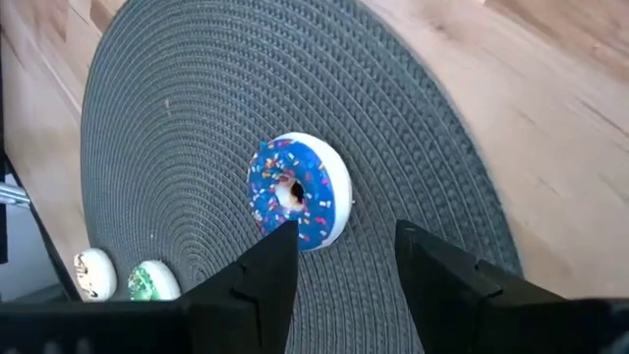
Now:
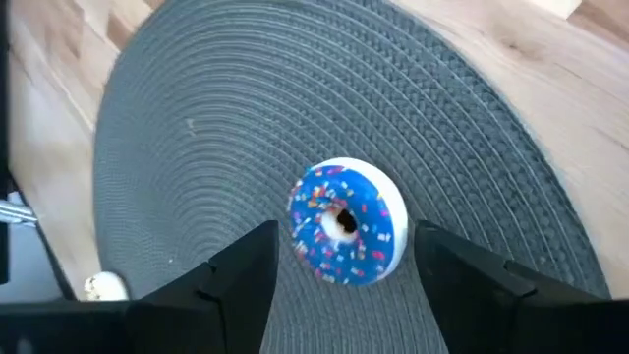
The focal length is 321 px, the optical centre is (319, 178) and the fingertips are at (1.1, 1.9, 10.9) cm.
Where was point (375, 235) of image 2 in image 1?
[317, 201]
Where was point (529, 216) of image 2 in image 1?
[453, 185]
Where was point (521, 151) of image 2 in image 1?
[446, 125]
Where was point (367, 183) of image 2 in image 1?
[310, 153]
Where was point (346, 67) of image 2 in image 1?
[300, 48]
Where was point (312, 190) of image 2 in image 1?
[264, 161]
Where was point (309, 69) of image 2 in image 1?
[268, 50]
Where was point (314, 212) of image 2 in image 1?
[268, 183]
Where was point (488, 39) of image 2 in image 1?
[419, 21]
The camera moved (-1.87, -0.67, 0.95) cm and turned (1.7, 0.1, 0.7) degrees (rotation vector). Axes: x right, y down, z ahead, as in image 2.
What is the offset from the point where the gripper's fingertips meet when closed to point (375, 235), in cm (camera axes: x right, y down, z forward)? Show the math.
In image 1: (317, 201)
Lens distortion: small
With the camera's turn undone = (317, 201) rotated by (-1.7, -0.1, -0.7) degrees = (317, 211)
Disparity in x = 317 - 375 = -58 px
Pixels from centre = 317 - 319 = -2 px
Depth = (focal length * move right - pixels from centre * move ahead) / disparity = (321 * (-1.87) - (-2) * 0.95) / (-58) = (-600.27 - (-1.9)) / (-58) = -598.37 / (-58) = 10.3 cm
Right of the camera = (x - centre x) * depth / focal length = (375 - 319) * 10.3 / 321 = 1.8 cm
Down from the camera = (y - centre y) * depth / focal length = (235 - 178) * 10.3 / 321 = 1.8 cm
Offset = (right, down, depth) - fingertips = (1.8, 1.8, 10.3) - (1.1, 1.9, 10.9) = (0.7, -0.1, -0.6) cm
Would closing now pinch that exact spot? yes
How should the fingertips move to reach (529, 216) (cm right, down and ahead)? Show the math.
In image 1: (453, 185)
Lens distortion: small
With the camera's turn undone = (453, 185) rotated by (-1.7, -0.1, -0.7) degrees = (453, 193)
Disparity in x = 453 - 529 = -76 px
Pixels from centre = 453 - 319 = 134 px
Depth = (focal length * move right - pixels from centre * move ahead) / disparity = (321 * (-1.87) - 134 * 0.95) / (-76) = (-600.27 - 127.3) / (-76) = -727.57 / (-76) = 9.6 cm
Right of the camera = (x - centre x) * depth / focal length = (529 - 319) * 9.6 / 321 = 6.3 cm
Down from the camera = (y - centre y) * depth / focal length = (216 - 178) * 9.6 / 321 = 1.1 cm
Offset = (right, down, depth) - fingertips = (6.3, 1.1, 9.6) - (1.1, 1.9, 10.9) = (5.2, -0.8, -1.3) cm
Would closing now pinch that exact spot? no
